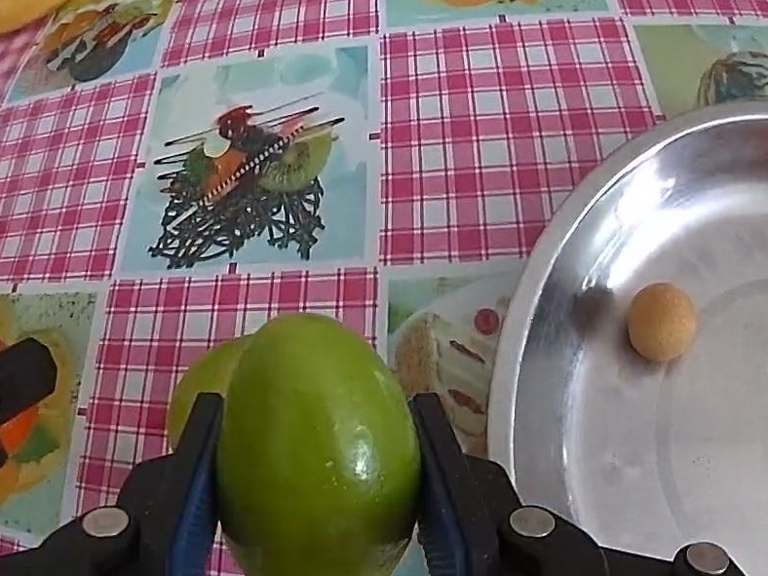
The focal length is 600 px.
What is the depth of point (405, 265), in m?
0.23
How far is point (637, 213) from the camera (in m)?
0.19
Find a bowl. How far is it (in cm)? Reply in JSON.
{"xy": [573, 248], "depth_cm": 18.3}
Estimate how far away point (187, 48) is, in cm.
31.7
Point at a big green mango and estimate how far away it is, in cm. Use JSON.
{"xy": [317, 472], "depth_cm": 8.8}
